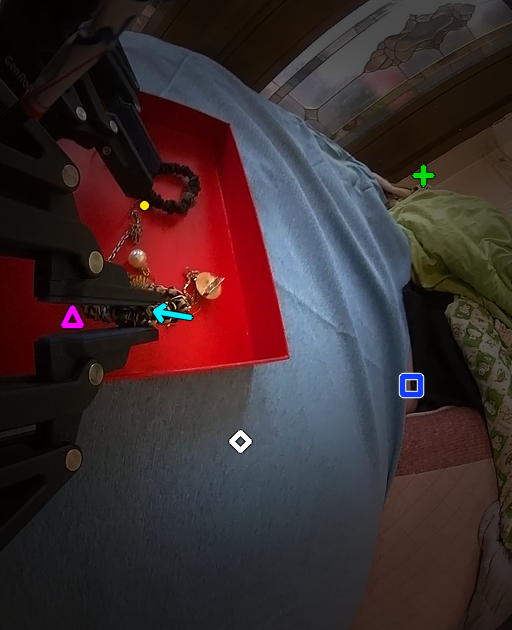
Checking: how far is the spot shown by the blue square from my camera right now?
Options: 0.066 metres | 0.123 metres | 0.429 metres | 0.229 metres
0.429 metres
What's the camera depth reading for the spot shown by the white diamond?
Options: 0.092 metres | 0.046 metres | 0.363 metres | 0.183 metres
0.183 metres
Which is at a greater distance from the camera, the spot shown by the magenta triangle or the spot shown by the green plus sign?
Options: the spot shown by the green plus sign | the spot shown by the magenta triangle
the spot shown by the green plus sign
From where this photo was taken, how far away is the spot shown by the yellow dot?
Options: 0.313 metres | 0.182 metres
0.182 metres
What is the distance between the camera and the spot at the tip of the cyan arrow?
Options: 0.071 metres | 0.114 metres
0.114 metres
